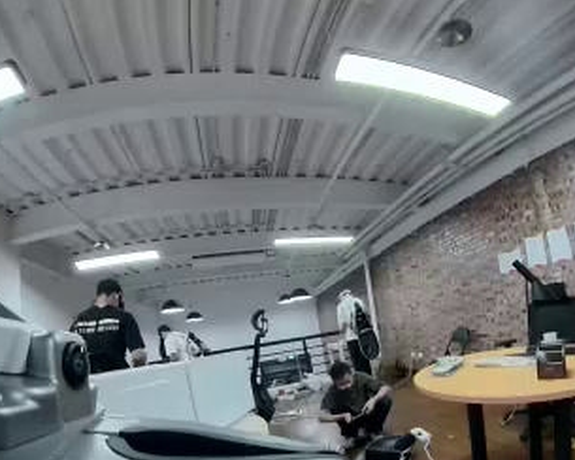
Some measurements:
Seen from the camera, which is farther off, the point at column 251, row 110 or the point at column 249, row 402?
point at column 251, row 110
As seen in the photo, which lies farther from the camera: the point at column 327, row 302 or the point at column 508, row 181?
point at column 327, row 302
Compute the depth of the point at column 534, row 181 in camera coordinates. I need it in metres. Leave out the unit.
2.15
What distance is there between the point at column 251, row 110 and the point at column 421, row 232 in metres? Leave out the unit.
2.93
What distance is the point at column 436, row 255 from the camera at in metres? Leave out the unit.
3.64
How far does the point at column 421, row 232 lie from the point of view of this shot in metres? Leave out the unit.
4.03
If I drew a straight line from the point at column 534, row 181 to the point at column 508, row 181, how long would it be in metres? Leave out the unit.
0.34
